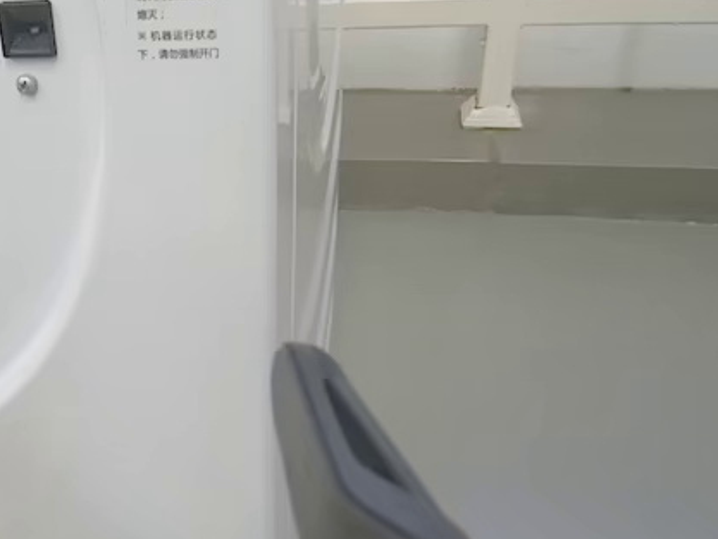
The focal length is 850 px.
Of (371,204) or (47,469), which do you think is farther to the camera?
(371,204)

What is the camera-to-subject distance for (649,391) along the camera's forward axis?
84.1cm

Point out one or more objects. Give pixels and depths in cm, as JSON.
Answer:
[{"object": "white railing", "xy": [698, 6], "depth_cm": 106.2}]

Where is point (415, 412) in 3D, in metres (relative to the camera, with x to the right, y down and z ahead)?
(0.045, 0.123, 0.785)

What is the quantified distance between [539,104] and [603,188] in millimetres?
174

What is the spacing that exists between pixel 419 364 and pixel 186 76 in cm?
60.1

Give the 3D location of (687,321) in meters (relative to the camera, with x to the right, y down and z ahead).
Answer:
(0.300, 0.047, 0.940)

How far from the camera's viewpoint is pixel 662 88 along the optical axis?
1.22 m

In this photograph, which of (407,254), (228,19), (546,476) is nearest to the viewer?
(228,19)

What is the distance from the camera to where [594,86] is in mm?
1220

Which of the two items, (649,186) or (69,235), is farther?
(649,186)

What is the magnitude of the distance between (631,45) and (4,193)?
1.02 m

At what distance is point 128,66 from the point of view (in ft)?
0.90

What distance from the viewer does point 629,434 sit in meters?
0.79

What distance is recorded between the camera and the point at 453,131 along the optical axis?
42.35 inches

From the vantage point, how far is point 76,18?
0.910ft

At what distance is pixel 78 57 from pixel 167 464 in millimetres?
183

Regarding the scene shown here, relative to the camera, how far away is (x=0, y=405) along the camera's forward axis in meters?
0.36
